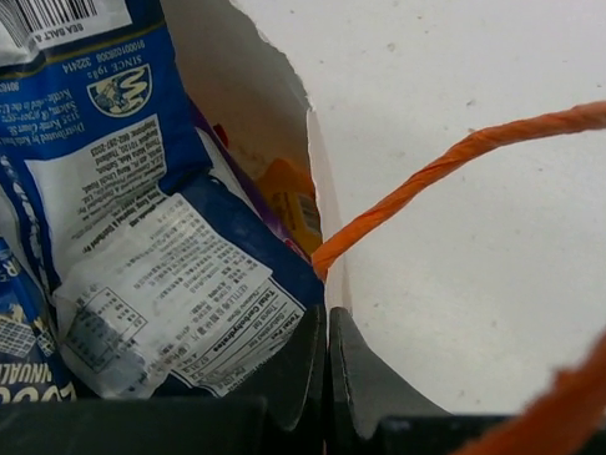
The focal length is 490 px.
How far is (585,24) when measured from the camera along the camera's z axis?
0.472m

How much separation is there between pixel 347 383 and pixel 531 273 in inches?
14.99

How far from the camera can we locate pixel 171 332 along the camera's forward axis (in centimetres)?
15.4

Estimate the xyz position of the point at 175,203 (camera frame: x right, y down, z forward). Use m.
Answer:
(-0.044, -0.008, 0.175)

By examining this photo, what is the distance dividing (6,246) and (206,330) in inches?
2.37

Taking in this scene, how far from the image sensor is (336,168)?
43.4 centimetres

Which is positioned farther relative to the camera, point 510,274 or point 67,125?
point 510,274

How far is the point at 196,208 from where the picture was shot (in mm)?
178

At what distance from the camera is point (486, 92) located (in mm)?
453

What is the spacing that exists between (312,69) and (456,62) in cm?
13.6

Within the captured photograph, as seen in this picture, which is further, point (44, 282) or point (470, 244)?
point (470, 244)

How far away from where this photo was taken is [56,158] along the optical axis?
142 mm

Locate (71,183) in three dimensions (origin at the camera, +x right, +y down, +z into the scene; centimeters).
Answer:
(-6.7, -1.2, 14.7)

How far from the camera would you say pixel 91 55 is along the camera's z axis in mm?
138

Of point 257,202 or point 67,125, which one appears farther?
point 257,202

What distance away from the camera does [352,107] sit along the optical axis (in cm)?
44.7

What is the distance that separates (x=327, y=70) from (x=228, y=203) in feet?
1.006

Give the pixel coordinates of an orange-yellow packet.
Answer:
(294, 202)
